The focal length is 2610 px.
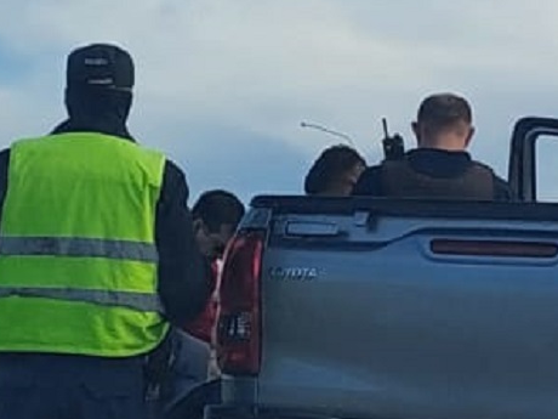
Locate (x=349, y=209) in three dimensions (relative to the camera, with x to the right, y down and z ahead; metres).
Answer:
(0.20, 0.00, 7.35)

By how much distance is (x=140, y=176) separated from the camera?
7.75 m

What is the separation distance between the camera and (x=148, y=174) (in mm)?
7777

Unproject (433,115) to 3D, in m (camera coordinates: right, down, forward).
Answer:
(0.54, -0.33, 9.11)

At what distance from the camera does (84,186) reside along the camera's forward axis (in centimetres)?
769

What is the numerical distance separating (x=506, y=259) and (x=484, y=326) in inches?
7.4

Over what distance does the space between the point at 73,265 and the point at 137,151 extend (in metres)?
0.41

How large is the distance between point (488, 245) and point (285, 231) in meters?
0.75

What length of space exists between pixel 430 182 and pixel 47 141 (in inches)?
64.1

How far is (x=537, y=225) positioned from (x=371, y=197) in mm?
773

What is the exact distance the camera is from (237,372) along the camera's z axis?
7.54 meters

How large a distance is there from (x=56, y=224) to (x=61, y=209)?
0.05 m

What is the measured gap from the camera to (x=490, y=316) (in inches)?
273

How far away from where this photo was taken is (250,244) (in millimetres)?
7554

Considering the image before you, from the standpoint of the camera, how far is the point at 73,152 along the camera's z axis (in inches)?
305

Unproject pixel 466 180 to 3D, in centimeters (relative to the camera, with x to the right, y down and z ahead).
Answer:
(65, -10, 899)

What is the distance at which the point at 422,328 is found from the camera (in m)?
7.08

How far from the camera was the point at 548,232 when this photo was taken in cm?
686
